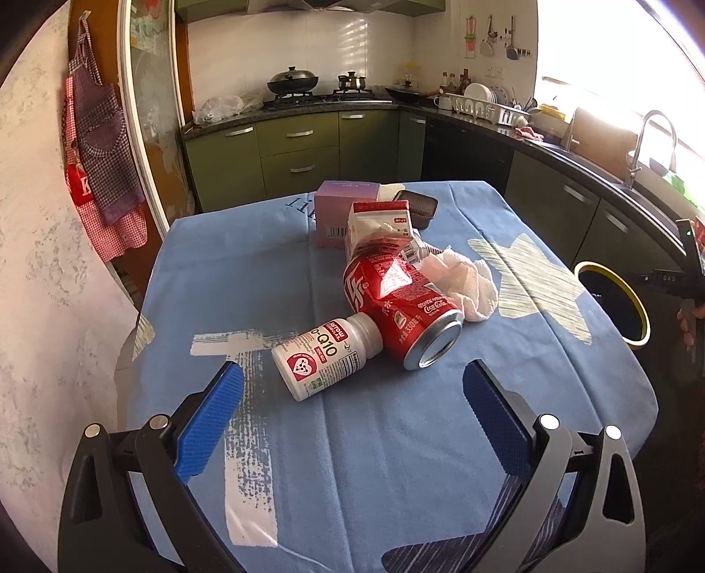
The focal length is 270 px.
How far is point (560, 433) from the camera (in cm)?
5.4
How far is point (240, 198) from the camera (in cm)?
141.8
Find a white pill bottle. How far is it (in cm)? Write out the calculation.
Pixel: (325, 357)
Edge pixels: (281, 377), (376, 326)
Span in the image = √((376 − 281)² + (377 − 326)²) = 108 px
True span ≈ 8.3 cm
Distance from the camera = focal length × true span / span in the image = 270 × 8.3 / 108 = 20.8 cm
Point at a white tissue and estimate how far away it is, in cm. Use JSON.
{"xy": [467, 281], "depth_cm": 26.5}
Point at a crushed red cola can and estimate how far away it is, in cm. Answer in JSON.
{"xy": [401, 303], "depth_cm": 21.0}
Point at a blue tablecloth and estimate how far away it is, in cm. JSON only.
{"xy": [397, 463], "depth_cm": 16.9}
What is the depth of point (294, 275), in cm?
31.8
